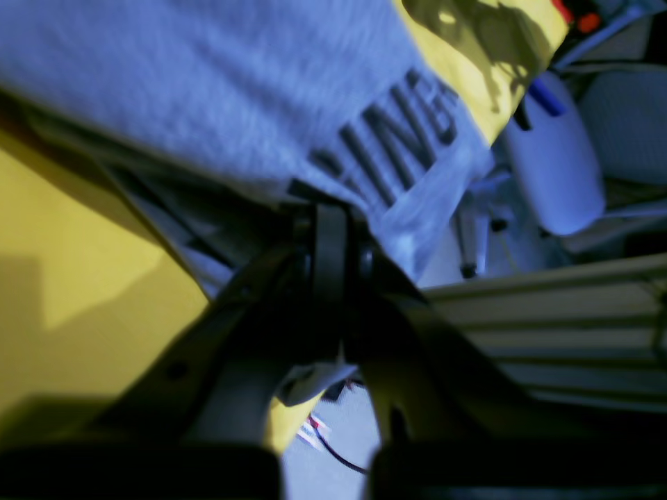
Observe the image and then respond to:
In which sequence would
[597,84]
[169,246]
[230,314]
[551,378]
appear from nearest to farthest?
[230,314], [169,246], [551,378], [597,84]

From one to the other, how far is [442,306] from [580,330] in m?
0.100

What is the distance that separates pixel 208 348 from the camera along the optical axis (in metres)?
0.067

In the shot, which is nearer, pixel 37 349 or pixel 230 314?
pixel 230 314

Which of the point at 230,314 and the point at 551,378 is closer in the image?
the point at 230,314

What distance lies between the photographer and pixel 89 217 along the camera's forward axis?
0.463 feet

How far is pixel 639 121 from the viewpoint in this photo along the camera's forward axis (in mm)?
1110

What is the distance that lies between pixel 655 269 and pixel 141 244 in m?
0.247

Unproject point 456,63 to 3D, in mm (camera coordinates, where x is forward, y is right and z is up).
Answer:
(341, 110, 166)

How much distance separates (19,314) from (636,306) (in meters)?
0.268

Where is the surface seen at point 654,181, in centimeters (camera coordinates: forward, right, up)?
(111.5, 93.3, 19.8)

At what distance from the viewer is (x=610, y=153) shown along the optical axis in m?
1.182

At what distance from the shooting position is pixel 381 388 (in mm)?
89

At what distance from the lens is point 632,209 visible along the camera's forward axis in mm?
1168

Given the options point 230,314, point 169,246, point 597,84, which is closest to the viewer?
point 230,314

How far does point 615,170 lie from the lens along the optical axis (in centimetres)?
118.4

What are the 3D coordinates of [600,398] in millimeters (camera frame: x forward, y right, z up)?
(215, 151, -84)

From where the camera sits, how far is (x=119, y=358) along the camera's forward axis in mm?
140

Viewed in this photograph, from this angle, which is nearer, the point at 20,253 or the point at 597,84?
the point at 20,253

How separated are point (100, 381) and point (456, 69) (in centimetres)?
35.3

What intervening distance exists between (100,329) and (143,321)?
0.049ft

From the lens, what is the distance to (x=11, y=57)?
10.8 centimetres

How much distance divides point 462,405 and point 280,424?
133mm
